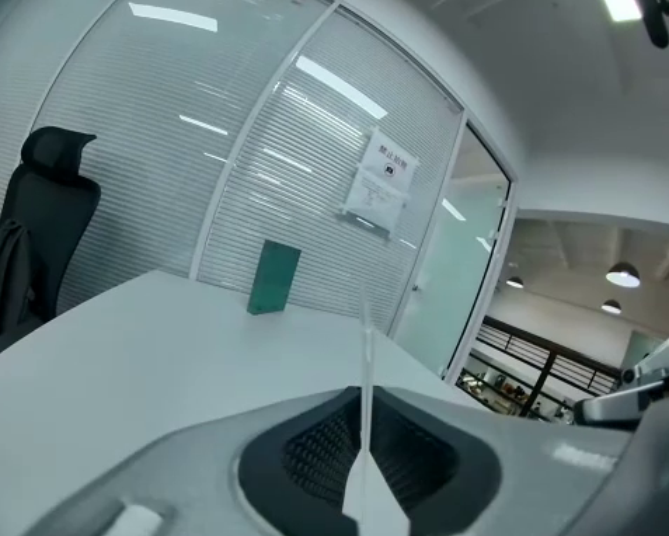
(1) Does the point at <192, 178> sit beyond the 50 cm mark from the camera? Write 1 for yes and 0 for no.
Solution: 1
(2) Let me check the distance from the point at <420, 226> to the point at <192, 178>.
Solution: 118.8 cm
(3) How much distance separates the camera from the point at <542, 380>?
Solution: 104.2 cm
(4) Identify whichever of the point at <216, 265> and the point at <420, 226> lies farther from the camera.
Solution: the point at <420, 226>
(5) What's the range from the camera to the point at <387, 121>?
Solution: 103.3 cm
